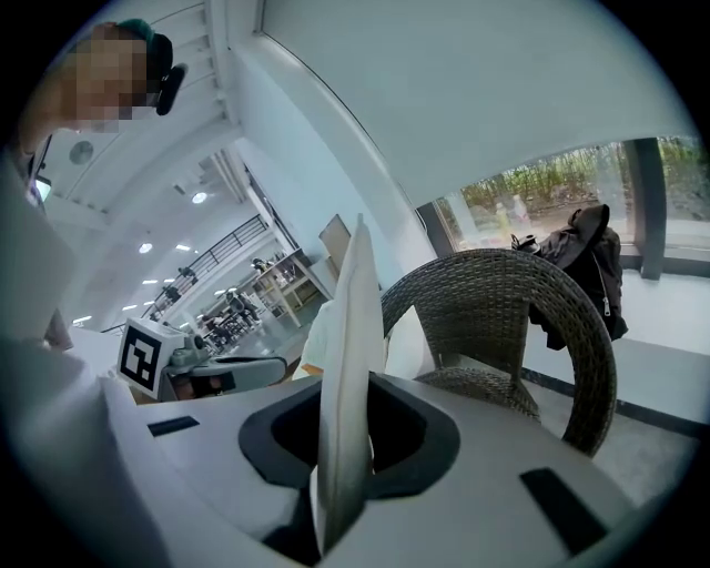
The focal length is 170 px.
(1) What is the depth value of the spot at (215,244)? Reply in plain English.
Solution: From the lens, the spot at (215,244) is about 534.1 cm away.
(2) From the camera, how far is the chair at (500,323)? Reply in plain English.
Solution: By my estimate, the chair at (500,323) is 29.5 cm from the camera.
